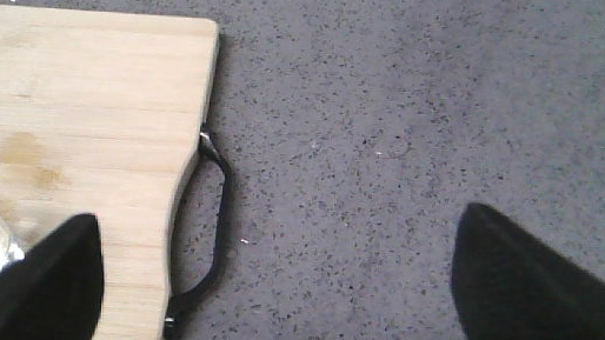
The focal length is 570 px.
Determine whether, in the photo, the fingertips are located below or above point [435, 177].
below
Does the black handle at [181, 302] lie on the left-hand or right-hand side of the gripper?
left
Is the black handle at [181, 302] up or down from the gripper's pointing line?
down
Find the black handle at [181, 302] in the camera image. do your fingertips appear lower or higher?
higher
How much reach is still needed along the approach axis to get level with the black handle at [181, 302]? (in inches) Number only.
4.6
